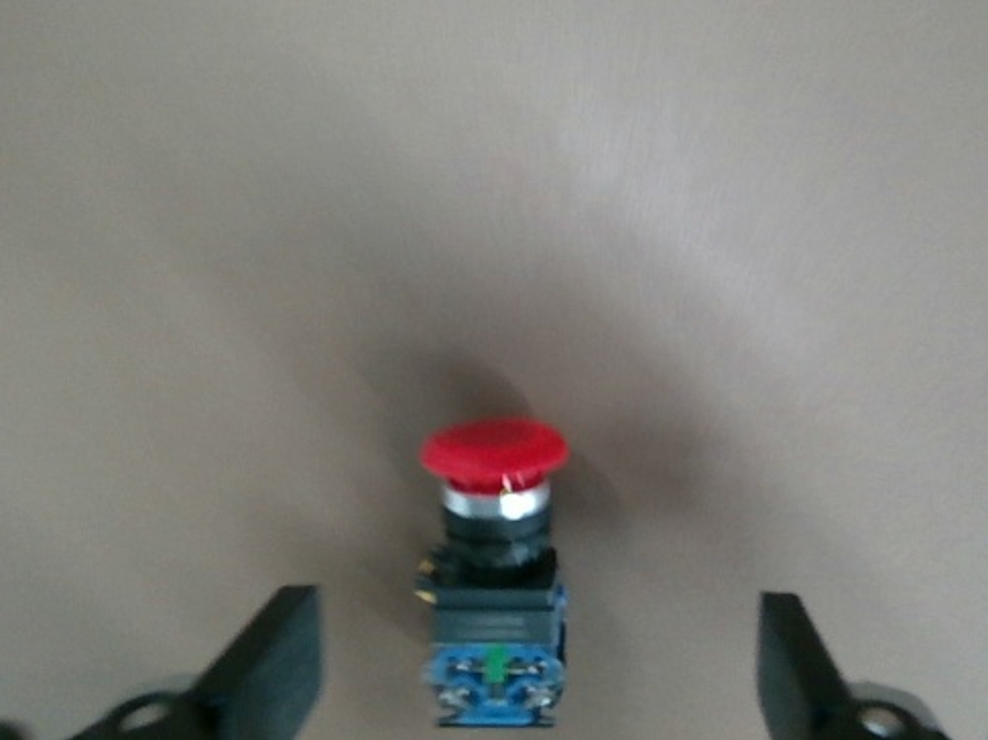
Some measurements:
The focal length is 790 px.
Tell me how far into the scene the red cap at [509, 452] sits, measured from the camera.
Roughly 20.3cm from the viewpoint.
